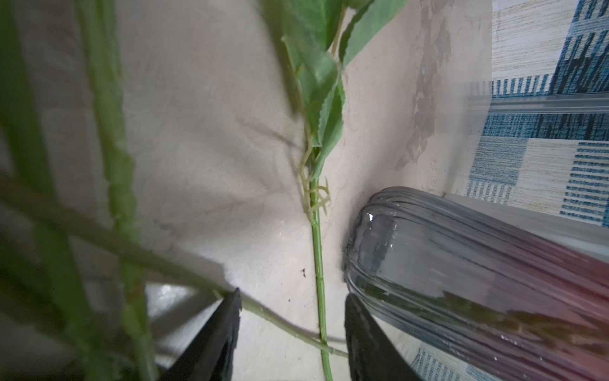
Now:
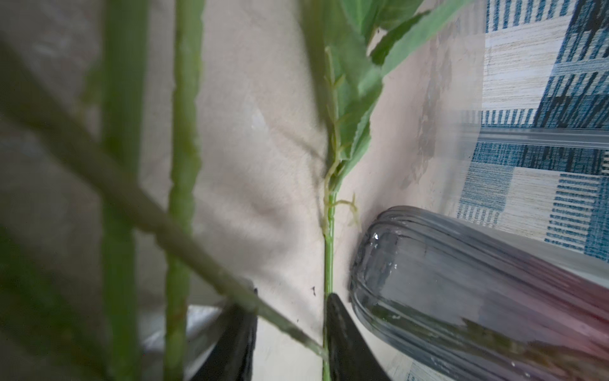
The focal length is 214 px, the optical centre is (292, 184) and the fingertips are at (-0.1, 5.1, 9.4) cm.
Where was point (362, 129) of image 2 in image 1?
[326, 115]
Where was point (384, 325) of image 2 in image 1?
[379, 304]
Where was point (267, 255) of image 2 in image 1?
[251, 241]
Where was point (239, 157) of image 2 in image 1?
[211, 151]
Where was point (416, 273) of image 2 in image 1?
[407, 252]
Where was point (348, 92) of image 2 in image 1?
[310, 80]
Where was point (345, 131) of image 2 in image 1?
[313, 119]
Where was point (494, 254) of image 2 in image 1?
[487, 231]
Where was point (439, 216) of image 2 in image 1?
[432, 196]
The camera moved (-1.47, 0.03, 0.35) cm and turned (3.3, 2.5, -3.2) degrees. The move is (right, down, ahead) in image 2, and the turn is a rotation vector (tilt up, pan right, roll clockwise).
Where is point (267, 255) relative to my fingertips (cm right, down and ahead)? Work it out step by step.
Match in image 1: (251, 241)
Lens distortion: small
Without the rotation = (251, 241) rotated by (-3.3, -2.5, 3.2) degrees = (237, 252)
Shift in x = 237 − 267 = -30 px
Pixels from centre = 237 − 292 = -55 px
Depth = (focal length × move right − pixels from centre × move ahead) / shift = (214 × (-1.47) − (-55) × 0.35) / (-30) = (-314.58 − (-19.25)) / (-30) = -295.33 / (-30) = 9.8 cm
Right of the camera ≈ -1.2 cm
Down from the camera ≈ 3.1 cm
From the fingertips = (right, down, depth) − fingertips = (-1.2, 3.1, 9.8) − (-0.1, 5.1, 9.4) = (-1.1, -2.0, 0.4) cm
Would closing now pinch that exact spot? maybe
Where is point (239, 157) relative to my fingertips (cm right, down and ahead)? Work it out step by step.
Match in image 1: (211, 151)
Lens distortion: small
Without the rotation = (211, 151) rotated by (-3.3, -2.5, 3.2) degrees = (202, 158)
Shift in x = 202 − 239 = -37 px
Pixels from centre = 202 − 292 = -90 px
Depth = (focal length × move right − pixels from centre × move ahead) / shift = (214 × (-1.47) − (-90) × 0.35) / (-37) = (-314.58 − (-31.5)) / (-37) = -283.08 / (-37) = 7.7 cm
Right of the camera = (x − centre x) × depth / focal length = (239 − 292) × 7.7 / 214 = -1.9 cm
Down from the camera = (y − centre y) × depth / focal length = (157 − 184) × 7.7 / 214 = -1.0 cm
From the fingertips = (right, down, depth) − fingertips = (-1.9, -1.0, 7.7) − (-0.1, 5.1, 9.4) = (-1.8, -6.1, -1.7) cm
Would closing now pinch that exact spot? no
